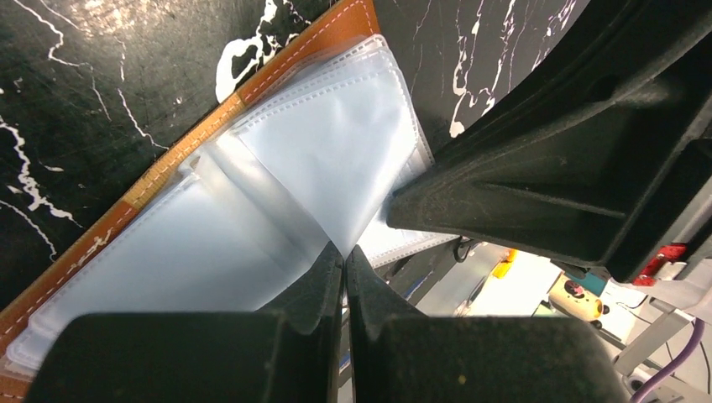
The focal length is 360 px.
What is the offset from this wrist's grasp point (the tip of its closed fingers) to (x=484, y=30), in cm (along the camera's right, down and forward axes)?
(7.9, -11.7, 5.7)

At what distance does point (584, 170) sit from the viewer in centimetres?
12.3

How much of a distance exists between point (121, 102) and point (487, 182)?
0.374 ft

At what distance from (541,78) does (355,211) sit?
0.08 m

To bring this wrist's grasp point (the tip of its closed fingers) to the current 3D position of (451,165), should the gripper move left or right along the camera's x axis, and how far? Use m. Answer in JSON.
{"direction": "right", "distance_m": 0.038}

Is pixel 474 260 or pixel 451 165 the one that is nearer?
pixel 451 165

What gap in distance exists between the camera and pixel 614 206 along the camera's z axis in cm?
11.9

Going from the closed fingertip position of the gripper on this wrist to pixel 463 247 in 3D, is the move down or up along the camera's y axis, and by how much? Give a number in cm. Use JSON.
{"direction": "down", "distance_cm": 3.1}

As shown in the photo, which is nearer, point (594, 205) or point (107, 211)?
point (107, 211)

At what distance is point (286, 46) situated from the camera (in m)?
0.11

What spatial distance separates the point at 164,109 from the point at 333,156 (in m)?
0.05

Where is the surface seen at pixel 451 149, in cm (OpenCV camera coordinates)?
(3.8, -2.1, 13.5)

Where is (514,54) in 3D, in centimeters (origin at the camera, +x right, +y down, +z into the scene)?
(11.8, -10.8, 25.8)

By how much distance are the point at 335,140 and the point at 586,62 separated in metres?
0.08

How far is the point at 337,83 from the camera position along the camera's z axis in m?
0.11

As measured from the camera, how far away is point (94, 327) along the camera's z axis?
33mm

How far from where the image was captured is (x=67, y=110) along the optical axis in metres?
0.08

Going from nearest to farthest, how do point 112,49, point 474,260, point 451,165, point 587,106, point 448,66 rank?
1. point 112,49
2. point 587,106
3. point 451,165
4. point 448,66
5. point 474,260

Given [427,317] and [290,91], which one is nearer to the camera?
[427,317]

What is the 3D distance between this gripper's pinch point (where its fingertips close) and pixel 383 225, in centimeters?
1.9

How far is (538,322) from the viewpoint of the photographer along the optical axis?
0.03 m

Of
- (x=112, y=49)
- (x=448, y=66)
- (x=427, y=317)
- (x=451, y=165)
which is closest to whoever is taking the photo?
(x=427, y=317)

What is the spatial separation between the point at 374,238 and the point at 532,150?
0.227 feet

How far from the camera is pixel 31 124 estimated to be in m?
0.08

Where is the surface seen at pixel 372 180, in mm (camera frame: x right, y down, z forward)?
(8, -8, 124)

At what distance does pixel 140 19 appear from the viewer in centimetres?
8.1
